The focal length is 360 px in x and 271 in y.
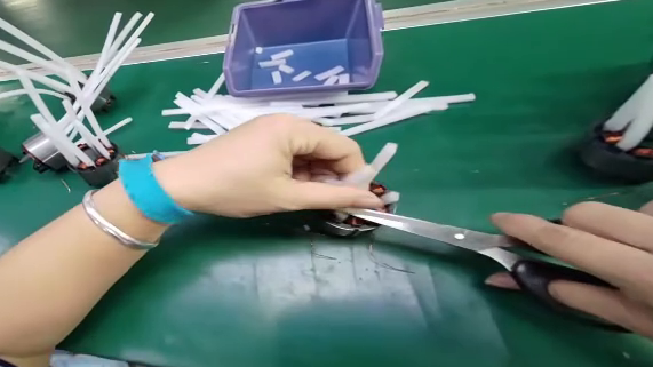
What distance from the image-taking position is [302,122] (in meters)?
0.196

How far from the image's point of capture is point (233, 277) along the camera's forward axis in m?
0.270

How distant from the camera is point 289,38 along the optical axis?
0.384 metres

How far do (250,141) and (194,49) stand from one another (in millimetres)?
310

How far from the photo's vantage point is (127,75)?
368 mm

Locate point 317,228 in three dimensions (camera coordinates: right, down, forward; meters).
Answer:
(-0.009, 0.044, 0.294)

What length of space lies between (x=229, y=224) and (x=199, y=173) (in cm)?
13.1

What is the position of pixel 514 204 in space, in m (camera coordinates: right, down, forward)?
(0.112, 0.017, 0.316)

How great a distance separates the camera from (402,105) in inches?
13.53

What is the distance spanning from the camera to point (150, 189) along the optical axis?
172 mm

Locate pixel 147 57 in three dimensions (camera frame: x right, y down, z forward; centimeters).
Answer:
(-19.7, -19.9, 37.4)

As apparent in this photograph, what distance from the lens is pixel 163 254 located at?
27.9 centimetres

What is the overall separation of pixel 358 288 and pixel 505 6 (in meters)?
0.361

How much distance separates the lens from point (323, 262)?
28.2cm

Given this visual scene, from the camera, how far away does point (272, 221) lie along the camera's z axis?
11.67 inches
